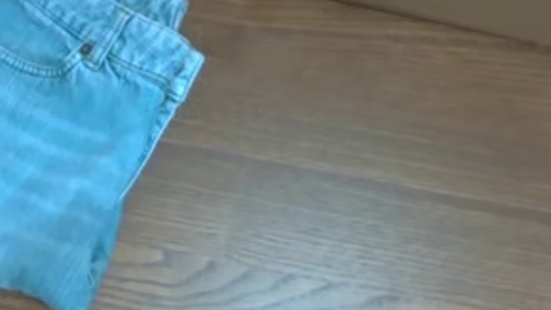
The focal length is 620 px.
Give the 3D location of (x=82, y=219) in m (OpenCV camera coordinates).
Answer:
(-0.133, 0.045, 0.414)

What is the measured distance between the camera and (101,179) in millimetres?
430

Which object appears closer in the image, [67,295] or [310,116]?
[67,295]

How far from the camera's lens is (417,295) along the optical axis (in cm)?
50.4

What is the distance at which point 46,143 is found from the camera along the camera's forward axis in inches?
17.48

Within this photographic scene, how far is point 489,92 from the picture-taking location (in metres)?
0.58

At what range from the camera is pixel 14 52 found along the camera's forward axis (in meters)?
0.45

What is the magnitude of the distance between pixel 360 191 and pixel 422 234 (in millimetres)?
62

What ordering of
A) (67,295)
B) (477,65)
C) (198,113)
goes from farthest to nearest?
(477,65) > (198,113) > (67,295)

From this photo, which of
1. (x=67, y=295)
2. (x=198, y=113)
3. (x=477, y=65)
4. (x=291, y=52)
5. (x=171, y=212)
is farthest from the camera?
(x=477, y=65)

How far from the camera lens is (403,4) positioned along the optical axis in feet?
1.88

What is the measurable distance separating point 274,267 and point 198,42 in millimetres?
202

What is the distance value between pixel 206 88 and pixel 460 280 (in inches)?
10.26

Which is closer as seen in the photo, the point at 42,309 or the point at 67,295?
the point at 67,295

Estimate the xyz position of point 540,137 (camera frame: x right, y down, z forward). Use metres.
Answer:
(0.233, -0.015, 0.578)

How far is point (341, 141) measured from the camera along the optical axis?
534mm

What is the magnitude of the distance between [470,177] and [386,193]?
0.255 feet

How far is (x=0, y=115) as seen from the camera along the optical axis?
1.450 feet

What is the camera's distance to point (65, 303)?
1.322 feet

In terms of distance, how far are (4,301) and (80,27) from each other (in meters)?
0.21

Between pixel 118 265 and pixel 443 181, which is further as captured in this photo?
pixel 443 181

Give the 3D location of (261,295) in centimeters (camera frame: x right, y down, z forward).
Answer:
(-1.2, 10.8, 47.6)

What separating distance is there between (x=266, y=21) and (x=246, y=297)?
243 mm
